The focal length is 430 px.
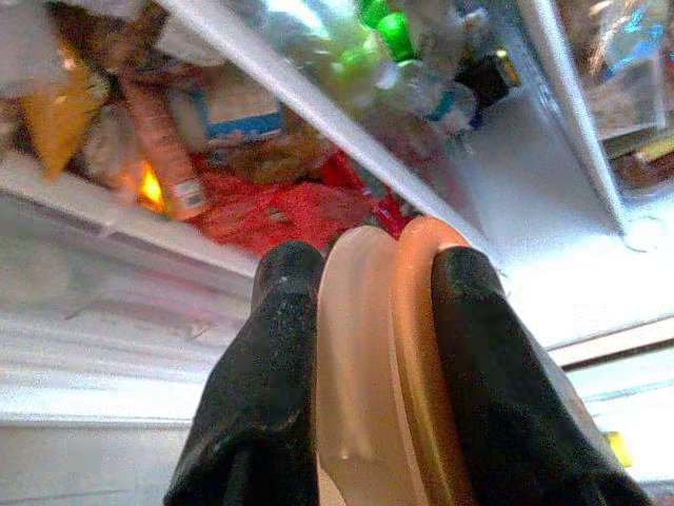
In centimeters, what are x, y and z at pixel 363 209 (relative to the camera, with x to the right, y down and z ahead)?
(2.8, -4.9, 48.5)

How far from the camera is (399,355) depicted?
7.3 cm

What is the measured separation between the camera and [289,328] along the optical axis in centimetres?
6.7

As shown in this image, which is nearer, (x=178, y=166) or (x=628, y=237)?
(x=178, y=166)

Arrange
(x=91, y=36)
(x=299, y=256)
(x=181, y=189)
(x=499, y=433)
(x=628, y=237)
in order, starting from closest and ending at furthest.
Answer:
(x=499, y=433) → (x=299, y=256) → (x=91, y=36) → (x=181, y=189) → (x=628, y=237)

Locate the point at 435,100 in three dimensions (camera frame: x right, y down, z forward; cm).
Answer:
(11.1, -17.6, 49.3)

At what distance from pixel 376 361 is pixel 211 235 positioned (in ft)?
1.22

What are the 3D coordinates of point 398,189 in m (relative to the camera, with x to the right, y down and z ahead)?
(0.051, -0.054, 0.366)

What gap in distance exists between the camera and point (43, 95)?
10.82 inches

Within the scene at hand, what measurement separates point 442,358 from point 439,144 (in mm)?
577

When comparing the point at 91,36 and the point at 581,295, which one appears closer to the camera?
the point at 91,36

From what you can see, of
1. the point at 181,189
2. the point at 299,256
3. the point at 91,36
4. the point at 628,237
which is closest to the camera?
the point at 299,256

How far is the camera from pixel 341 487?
72 millimetres

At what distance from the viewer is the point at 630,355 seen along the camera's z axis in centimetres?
48.9

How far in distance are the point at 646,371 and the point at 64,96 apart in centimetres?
61.1

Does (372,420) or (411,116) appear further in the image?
(411,116)

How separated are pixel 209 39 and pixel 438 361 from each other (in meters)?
0.20

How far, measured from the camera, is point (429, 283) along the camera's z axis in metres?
0.09

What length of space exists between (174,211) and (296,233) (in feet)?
0.41

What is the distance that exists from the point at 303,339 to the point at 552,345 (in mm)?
566

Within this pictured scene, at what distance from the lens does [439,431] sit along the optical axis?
65 mm

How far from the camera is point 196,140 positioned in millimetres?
386

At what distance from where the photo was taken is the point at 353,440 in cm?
7.0
